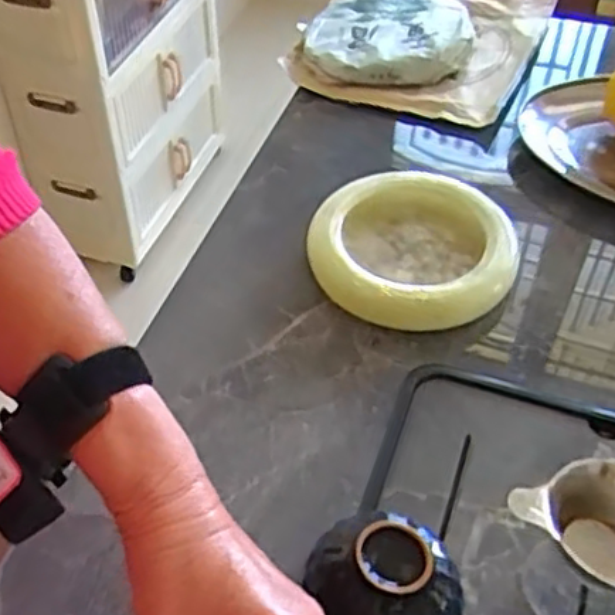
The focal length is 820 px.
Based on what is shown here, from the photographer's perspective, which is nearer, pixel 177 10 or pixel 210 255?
pixel 210 255

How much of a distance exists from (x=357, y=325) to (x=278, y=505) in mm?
162

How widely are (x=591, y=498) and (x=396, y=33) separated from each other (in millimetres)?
529

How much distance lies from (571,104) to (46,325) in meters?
0.592

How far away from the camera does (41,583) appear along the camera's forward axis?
478mm

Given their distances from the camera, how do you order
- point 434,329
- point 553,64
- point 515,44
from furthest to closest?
1. point 553,64
2. point 515,44
3. point 434,329

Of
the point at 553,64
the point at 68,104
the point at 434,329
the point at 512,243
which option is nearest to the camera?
the point at 434,329

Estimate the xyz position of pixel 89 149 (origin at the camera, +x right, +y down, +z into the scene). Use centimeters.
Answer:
(-39.7, -28.9, 146.2)

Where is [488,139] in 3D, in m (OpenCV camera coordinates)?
(0.162, -0.154, 0.776)

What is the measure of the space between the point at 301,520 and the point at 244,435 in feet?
0.235

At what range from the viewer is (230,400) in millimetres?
578

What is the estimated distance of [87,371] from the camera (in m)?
0.370

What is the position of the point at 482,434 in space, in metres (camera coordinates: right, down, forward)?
(0.115, 0.084, 0.575)

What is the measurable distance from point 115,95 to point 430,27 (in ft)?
2.444

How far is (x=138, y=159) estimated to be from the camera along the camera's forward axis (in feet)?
5.118

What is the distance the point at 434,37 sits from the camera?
2.742 feet

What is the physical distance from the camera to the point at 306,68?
835 mm

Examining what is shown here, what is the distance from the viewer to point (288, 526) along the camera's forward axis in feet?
1.689

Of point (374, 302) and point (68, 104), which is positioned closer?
point (374, 302)

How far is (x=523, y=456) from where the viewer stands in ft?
1.834

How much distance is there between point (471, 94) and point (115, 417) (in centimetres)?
55.6

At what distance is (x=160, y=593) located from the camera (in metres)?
0.354

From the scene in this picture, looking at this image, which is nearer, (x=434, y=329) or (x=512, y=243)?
(x=434, y=329)
